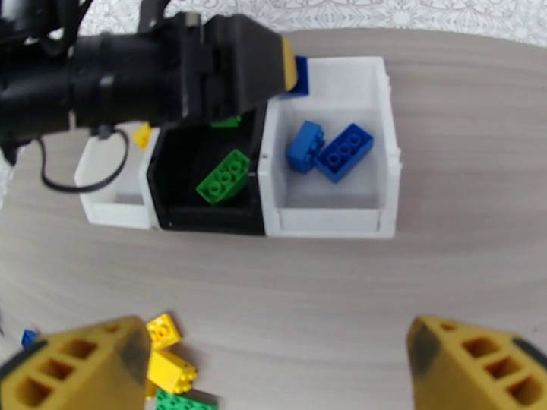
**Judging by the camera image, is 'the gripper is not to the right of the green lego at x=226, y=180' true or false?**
false

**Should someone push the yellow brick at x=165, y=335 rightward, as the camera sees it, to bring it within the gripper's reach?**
yes

